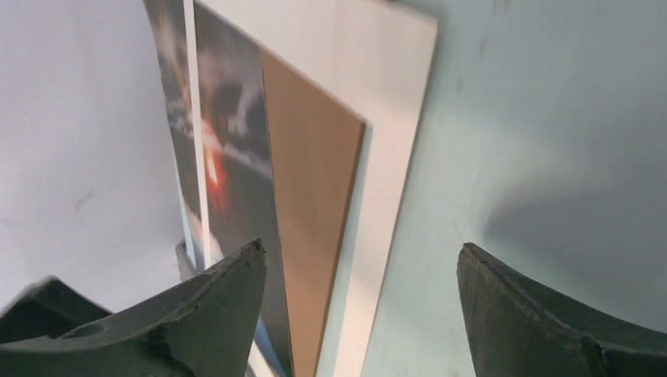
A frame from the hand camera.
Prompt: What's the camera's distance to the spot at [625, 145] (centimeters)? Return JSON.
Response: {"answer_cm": 10.1}

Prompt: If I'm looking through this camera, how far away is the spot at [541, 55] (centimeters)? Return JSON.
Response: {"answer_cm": 11.5}

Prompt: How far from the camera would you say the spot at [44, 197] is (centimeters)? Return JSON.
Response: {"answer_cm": 59.8}

